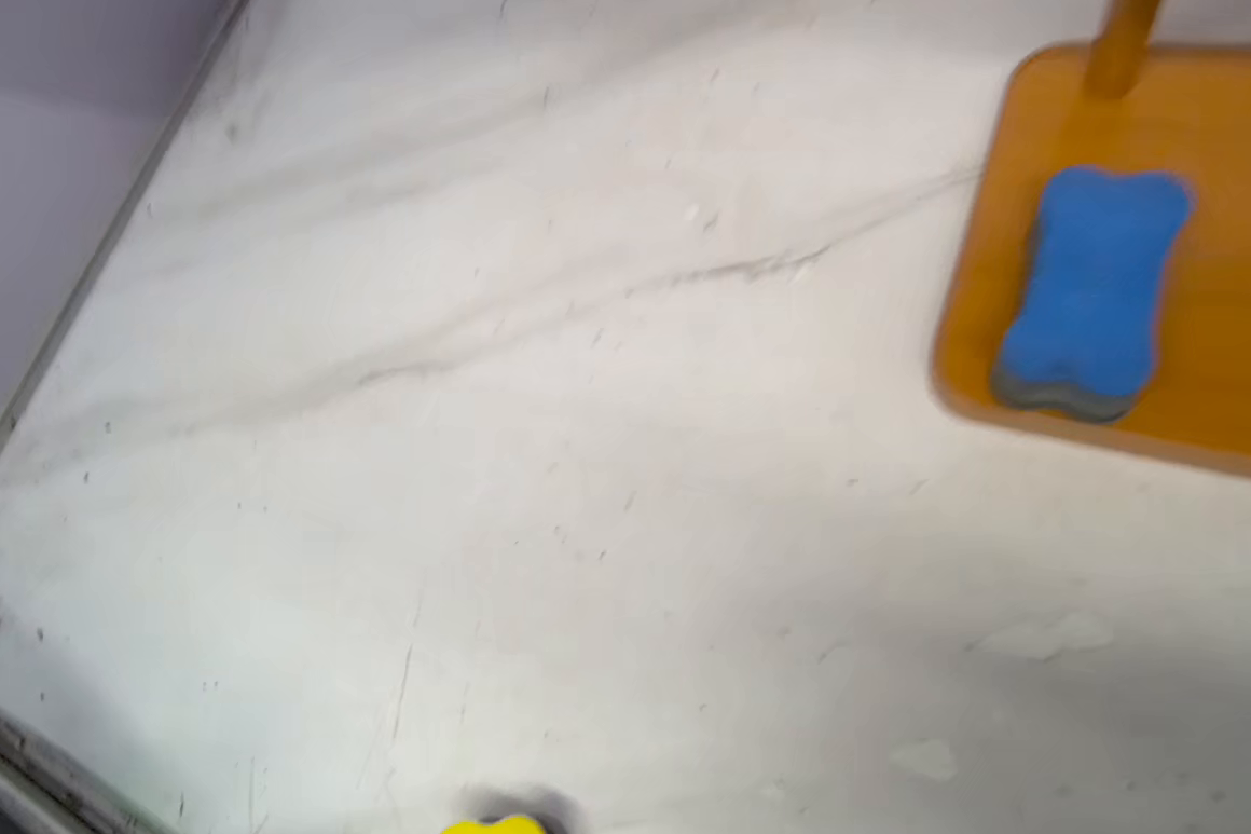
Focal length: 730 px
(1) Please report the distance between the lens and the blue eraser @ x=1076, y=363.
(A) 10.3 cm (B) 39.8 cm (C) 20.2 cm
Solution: (C) 20.2 cm
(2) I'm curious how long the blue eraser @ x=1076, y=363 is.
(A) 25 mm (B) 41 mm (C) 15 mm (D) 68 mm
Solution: (D) 68 mm
